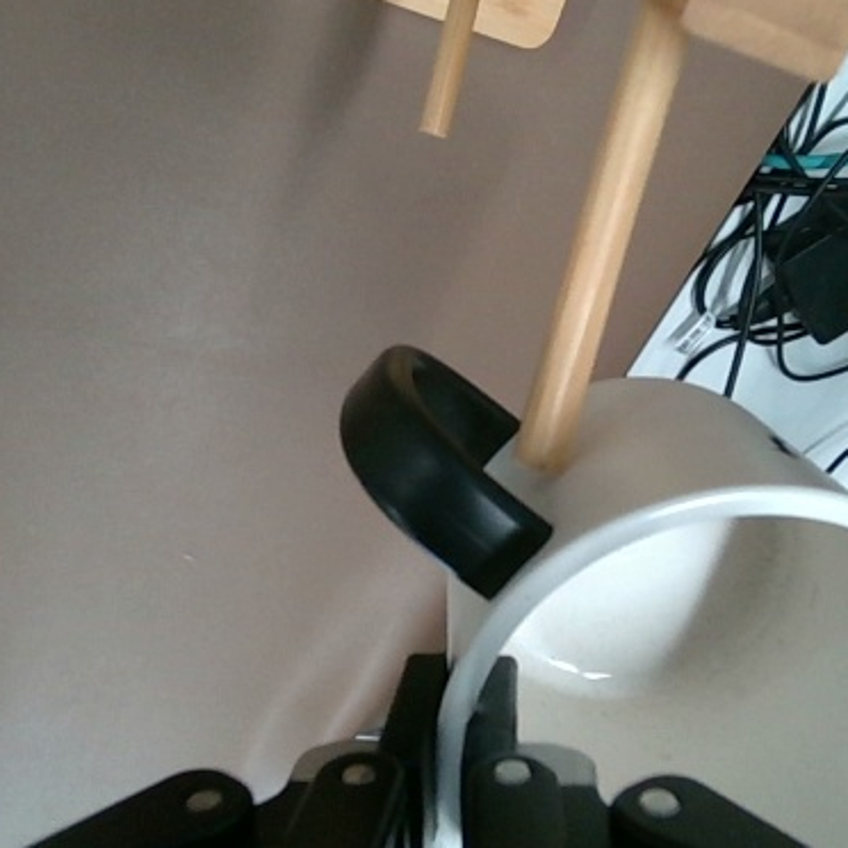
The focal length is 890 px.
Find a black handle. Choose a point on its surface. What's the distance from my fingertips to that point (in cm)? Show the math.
Where the fingertips would meet: pixel (458, 738), depth ≈ 16.4 cm
Black handle: pixel (422, 434), depth ≈ 13.1 cm
Ahead = object depth - fingertip depth = 13.1 - 16.4 = -3.3 cm
Right of the fingertips ≈ -0.3 cm
Down from the fingertips ≈ -5.8 cm
Total distance = √(ahead² + right² + down²) = √((-3.3)² + (-0.3)² + (-5.8)²) = 6.7 cm
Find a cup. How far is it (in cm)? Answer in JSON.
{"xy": [716, 621], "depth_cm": 21.8}
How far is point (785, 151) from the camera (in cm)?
51.6
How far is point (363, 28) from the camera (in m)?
0.429
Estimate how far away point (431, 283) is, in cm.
53.0
